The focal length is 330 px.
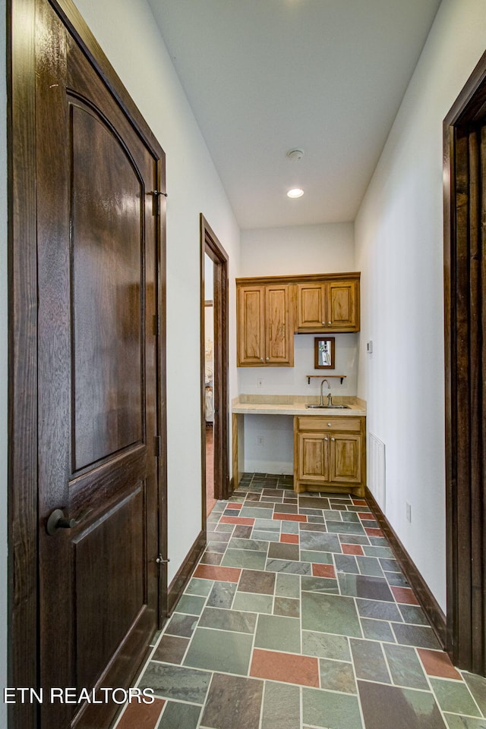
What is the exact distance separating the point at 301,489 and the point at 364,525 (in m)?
0.89

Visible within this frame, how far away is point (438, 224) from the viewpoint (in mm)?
1594

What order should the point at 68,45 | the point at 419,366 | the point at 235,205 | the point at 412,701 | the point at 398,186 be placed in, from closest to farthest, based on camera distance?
the point at 68,45 → the point at 412,701 → the point at 419,366 → the point at 398,186 → the point at 235,205

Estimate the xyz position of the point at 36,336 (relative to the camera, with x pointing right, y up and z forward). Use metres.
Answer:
(-0.53, 0.07, 0.85)

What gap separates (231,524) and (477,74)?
3.00m

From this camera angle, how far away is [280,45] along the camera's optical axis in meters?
1.76

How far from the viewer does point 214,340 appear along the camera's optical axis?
3299 mm

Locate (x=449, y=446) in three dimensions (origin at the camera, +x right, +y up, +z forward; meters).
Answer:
(0.92, -0.37, 1.47)

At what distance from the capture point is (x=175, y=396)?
6.26 ft

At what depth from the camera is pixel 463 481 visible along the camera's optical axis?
1423 millimetres

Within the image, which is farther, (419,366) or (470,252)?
(419,366)

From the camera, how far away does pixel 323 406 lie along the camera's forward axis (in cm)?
388

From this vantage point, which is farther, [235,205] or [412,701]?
[235,205]

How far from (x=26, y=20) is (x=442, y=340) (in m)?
1.81

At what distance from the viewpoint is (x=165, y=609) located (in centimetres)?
167

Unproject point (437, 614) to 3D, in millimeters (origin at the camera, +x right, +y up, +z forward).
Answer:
(938, -1203, 1583)

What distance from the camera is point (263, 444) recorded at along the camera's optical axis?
4129 millimetres

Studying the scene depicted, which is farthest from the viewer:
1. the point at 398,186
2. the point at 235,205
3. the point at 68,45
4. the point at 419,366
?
the point at 235,205

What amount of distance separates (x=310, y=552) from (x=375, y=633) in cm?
72

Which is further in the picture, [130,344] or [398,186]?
[398,186]

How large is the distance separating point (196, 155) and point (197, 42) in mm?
632

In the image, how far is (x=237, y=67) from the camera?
1.90 metres

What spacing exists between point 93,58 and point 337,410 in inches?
125
